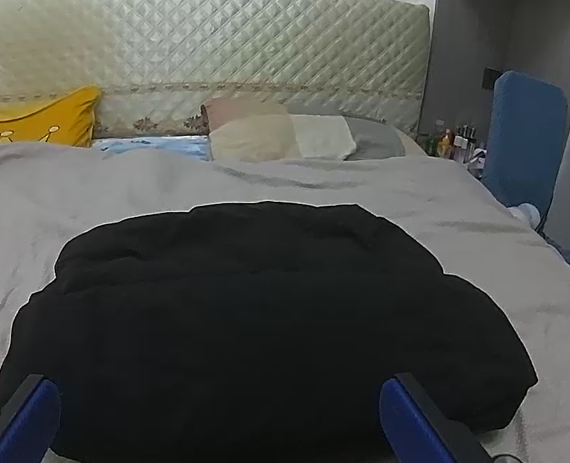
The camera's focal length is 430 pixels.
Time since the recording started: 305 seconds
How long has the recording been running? The recording has been running for 305 seconds.
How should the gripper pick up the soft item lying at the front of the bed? Pinch a raised fold of the fabric and lift it slowly so it doesn't slip.
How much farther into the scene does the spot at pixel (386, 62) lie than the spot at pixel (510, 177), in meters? Approx. 0.187 meters.
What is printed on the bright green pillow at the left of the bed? It's yellow, not green, with a simple white design.
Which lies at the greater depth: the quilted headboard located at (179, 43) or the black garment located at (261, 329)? The quilted headboard.
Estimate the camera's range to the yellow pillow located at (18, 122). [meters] Approx. 1.065 meters.
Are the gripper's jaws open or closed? Open, spread apart
